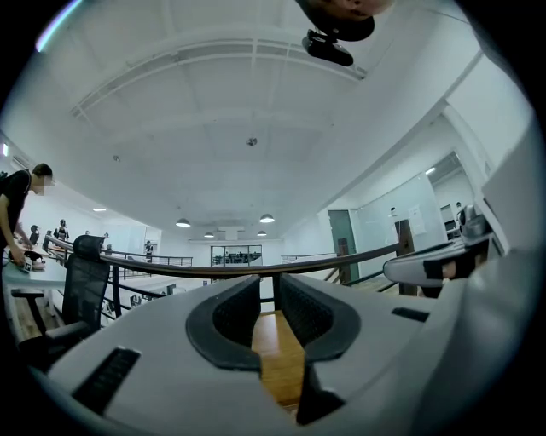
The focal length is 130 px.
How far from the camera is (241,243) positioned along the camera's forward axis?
21.221 feet

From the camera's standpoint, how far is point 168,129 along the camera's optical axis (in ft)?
6.198

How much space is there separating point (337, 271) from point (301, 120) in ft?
10.402

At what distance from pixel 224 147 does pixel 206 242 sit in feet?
16.025

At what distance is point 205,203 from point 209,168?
180.1cm

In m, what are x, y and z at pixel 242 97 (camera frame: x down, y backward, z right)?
(-1.999, -1.708, -0.475)

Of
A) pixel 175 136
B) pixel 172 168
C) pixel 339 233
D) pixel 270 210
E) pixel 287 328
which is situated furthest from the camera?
pixel 270 210

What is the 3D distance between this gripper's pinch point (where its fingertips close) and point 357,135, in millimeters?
2698

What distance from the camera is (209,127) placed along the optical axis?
2.105 metres

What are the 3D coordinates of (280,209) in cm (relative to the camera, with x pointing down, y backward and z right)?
(-19.1, -560.6, 42.5)

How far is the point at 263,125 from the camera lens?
226.1 centimetres

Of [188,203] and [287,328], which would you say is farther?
[188,203]

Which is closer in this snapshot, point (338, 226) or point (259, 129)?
point (259, 129)

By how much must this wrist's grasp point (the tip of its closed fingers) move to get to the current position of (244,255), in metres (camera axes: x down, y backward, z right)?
(2.076, -6.153, -1.338)

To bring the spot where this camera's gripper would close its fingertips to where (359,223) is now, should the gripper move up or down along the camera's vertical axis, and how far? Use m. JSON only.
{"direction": "down", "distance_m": 0.273}

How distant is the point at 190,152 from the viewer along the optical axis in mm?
2538

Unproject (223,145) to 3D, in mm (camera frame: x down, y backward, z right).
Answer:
(-1537, -2547, -1052)

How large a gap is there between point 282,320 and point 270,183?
12.218 feet

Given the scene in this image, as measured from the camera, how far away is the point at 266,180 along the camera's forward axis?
378.1cm

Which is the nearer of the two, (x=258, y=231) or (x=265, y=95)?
(x=265, y=95)

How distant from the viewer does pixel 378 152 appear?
1479 millimetres

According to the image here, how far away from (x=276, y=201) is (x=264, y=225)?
2081 millimetres

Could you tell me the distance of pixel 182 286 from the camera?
4831 mm

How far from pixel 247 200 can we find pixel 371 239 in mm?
4420

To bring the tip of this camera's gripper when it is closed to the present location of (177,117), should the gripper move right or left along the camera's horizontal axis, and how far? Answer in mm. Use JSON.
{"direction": "left", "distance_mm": 1768}

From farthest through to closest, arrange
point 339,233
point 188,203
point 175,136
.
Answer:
point 188,203 → point 339,233 → point 175,136

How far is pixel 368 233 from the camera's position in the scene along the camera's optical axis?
11.543 feet
